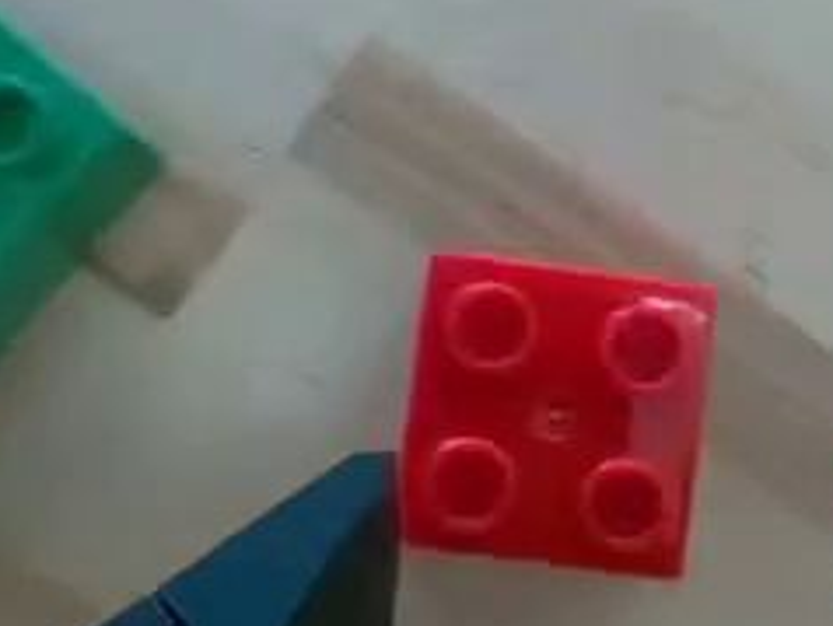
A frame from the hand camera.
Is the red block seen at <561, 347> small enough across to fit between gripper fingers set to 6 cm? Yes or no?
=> Yes.
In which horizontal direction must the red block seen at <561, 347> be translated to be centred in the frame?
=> left
